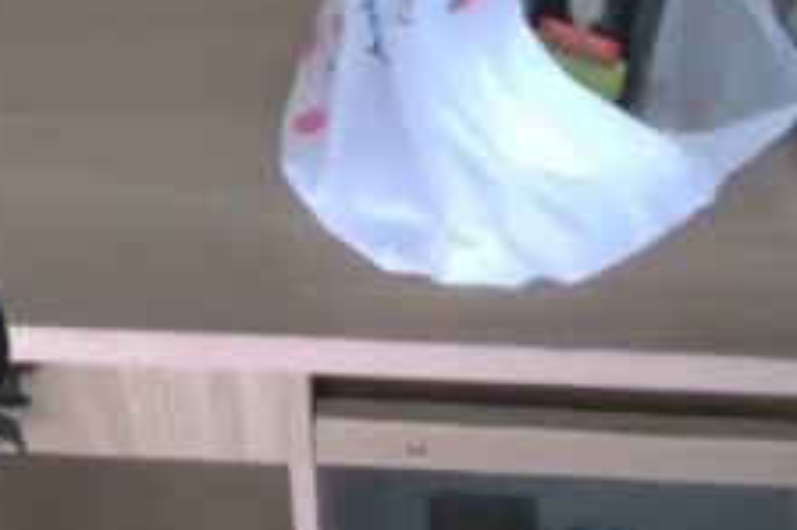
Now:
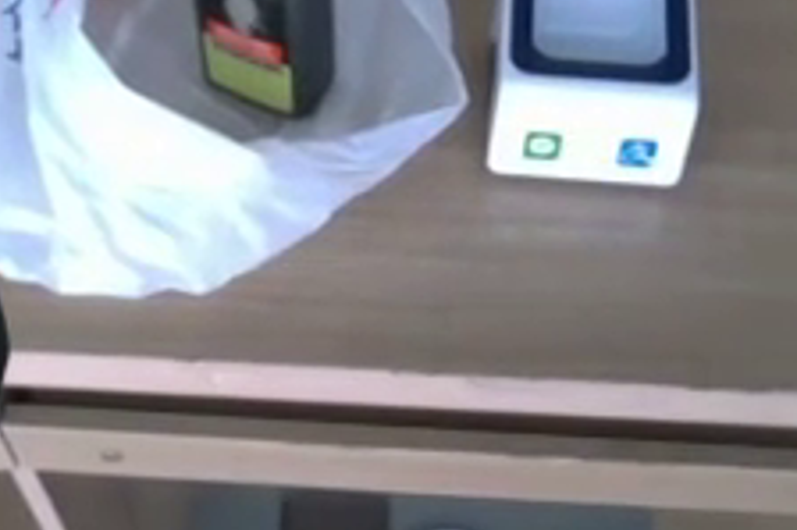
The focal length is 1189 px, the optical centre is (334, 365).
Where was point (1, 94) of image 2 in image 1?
[368, 88]
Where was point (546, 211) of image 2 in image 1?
out of view
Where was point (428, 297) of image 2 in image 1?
[778, 287]
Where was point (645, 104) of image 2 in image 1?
out of view
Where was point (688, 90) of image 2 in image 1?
out of view
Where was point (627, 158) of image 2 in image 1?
out of view
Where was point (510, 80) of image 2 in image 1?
out of view
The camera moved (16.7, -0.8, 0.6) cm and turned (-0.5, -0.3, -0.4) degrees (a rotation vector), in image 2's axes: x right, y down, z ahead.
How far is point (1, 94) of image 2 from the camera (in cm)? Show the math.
Same point in image 1: (368, 88)
Lens distortion: small
With the camera's turn undone = (368, 88) rotated by (0.5, 0.3, 0.4) degrees = (376, 77)
Disparity in x = 376 - 1 = 375 px
Pixels from centre = 376 - 334 = 42 px
Depth = (focal length * move right - pixels from centre * move ahead) / disparity = (1189 * 16.7 - 42 * 0.6) / 375 = (19856.3 - 25.2) / 375 = 19831.1 / 375 = 52.9 cm
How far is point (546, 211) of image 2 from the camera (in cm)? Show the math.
Same point in image 1: out of view, so can't triangulate
Depth ≈ 57.2 cm
